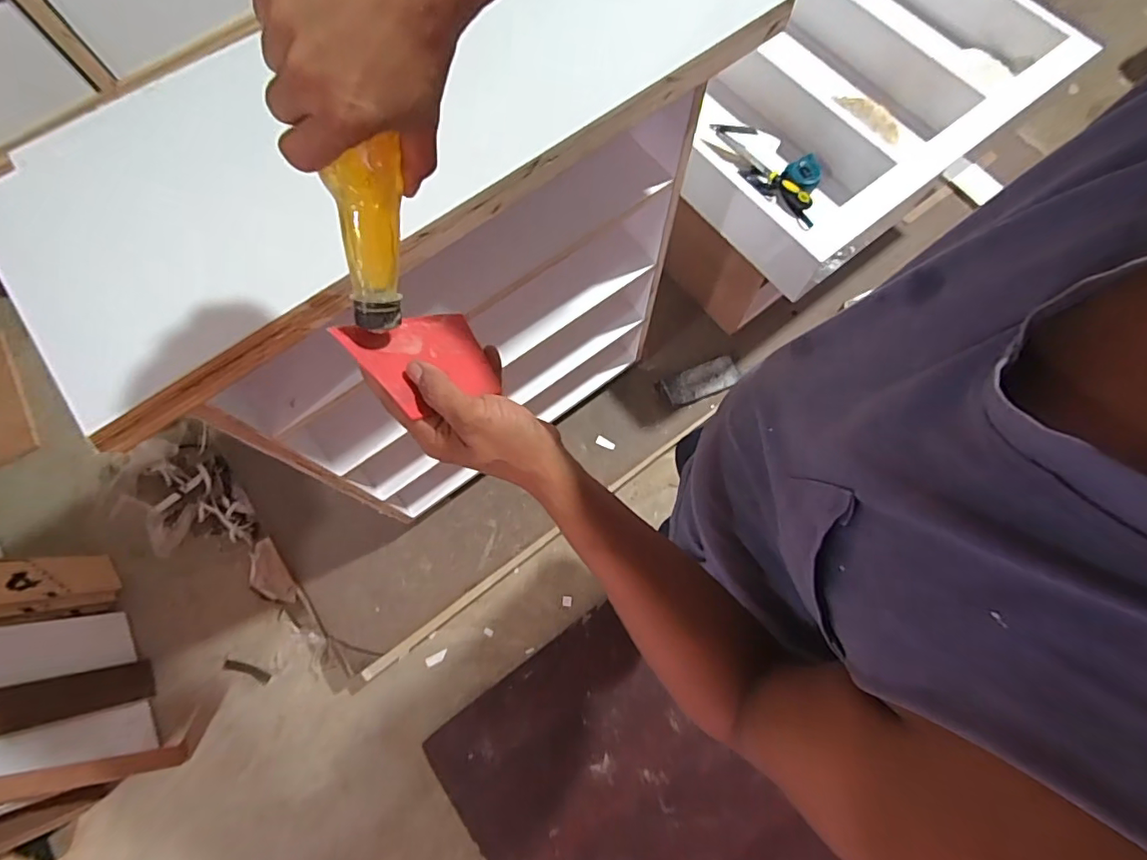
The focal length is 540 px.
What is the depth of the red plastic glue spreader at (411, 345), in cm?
38.8
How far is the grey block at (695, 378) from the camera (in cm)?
144.2
